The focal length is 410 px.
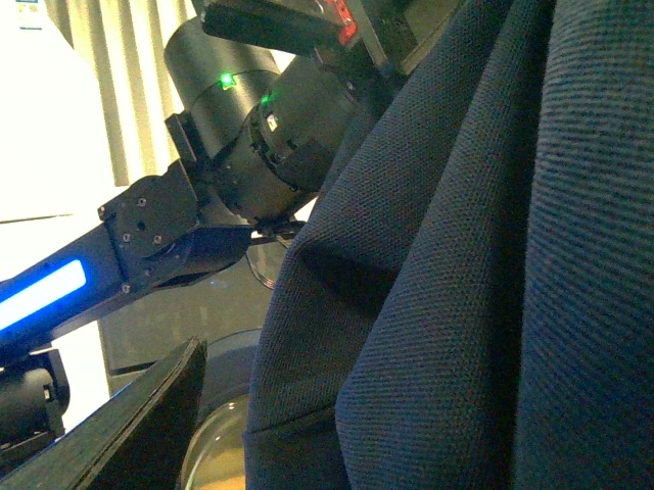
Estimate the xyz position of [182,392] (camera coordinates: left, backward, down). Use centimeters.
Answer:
(3.1, -8.6, 3.0)

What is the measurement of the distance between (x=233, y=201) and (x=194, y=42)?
3.51 inches

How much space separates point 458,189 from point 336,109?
10.5cm

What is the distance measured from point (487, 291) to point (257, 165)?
0.519 feet

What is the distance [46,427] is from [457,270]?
1.284ft

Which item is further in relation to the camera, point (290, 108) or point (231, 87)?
point (231, 87)

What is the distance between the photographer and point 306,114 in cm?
17.3

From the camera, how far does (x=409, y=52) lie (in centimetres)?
11.8

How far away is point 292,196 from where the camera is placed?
0.687 feet

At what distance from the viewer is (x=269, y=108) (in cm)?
18.6

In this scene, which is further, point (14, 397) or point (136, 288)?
point (14, 397)

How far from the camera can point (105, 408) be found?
73mm

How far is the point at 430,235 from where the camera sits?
7.2cm

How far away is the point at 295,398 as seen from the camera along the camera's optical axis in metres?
0.104

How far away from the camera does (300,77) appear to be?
0.169 metres

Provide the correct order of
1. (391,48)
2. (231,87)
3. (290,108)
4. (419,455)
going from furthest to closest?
(231,87) > (290,108) > (391,48) > (419,455)

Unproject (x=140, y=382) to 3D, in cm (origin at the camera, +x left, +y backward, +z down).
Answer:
(3.7, -8.1, 2.7)

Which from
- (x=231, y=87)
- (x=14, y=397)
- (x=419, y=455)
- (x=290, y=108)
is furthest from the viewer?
(x=14, y=397)

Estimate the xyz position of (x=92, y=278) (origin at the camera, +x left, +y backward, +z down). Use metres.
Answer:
(0.146, -0.252, 0.018)

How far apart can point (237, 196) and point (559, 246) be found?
0.601 feet

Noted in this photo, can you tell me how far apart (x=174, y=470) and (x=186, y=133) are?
0.616 ft

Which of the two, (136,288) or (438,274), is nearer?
(438,274)

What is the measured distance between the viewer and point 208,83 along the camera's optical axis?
217 millimetres
